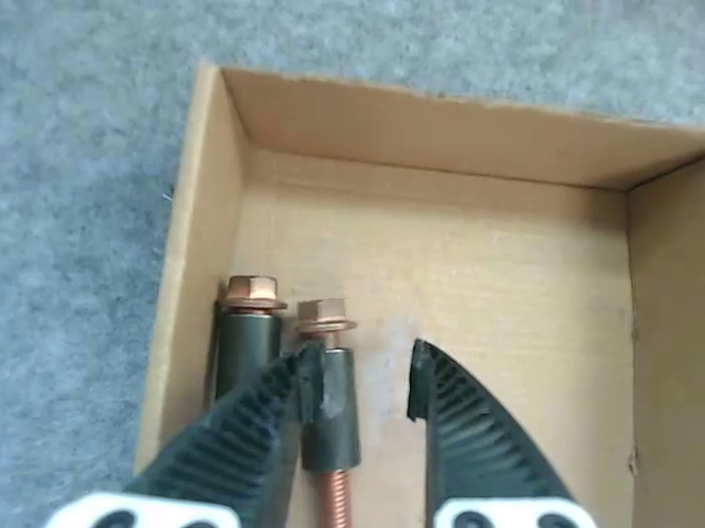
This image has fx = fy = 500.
- Please report the distance between the lens and the surface at column 523, row 459.
a: 3.4 in
b: 0.8 in
c: 2.1 in
d: 1.3 in
- a
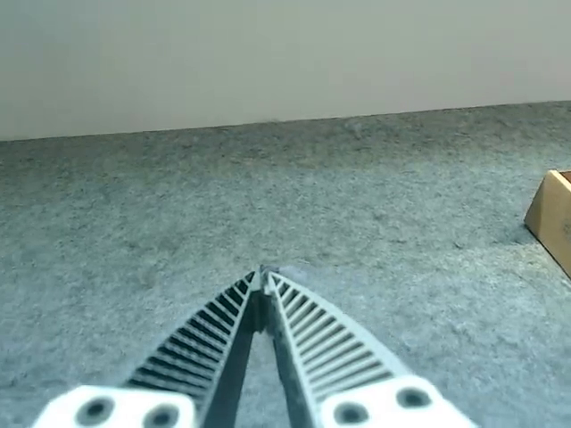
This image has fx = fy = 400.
- Please report the distance between the lens and the surface at column 315, row 244.
a: 12.4 in
b: 21.4 in
c: 7.1 in
- a
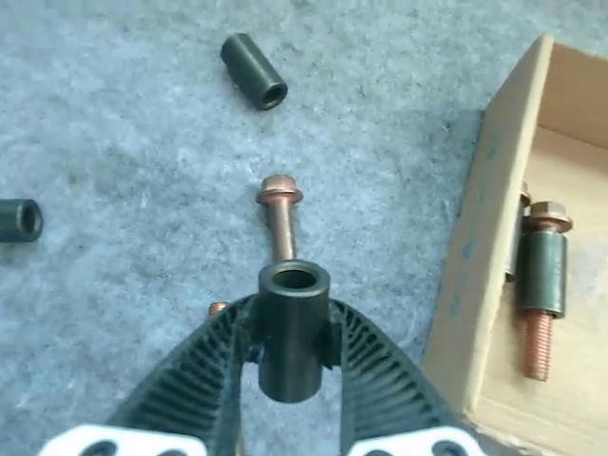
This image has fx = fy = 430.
- Please report the distance between the lens and the surface at column 394, row 231.
a: 7.8 in
b: 4.4 in
c: 2.5 in
- a
